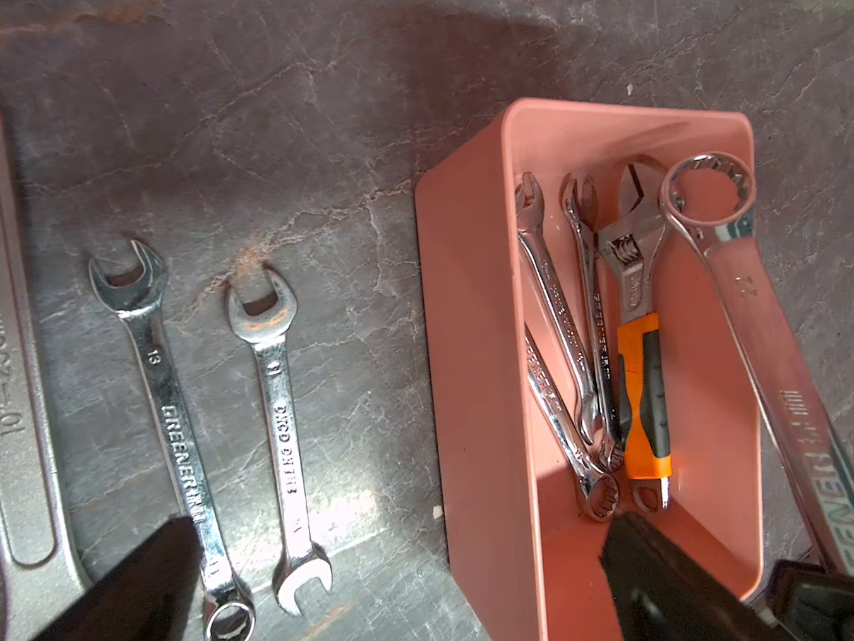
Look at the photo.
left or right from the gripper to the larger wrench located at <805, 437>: Right.
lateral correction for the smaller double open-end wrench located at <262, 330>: Left.
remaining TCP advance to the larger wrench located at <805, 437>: 1.8 in.
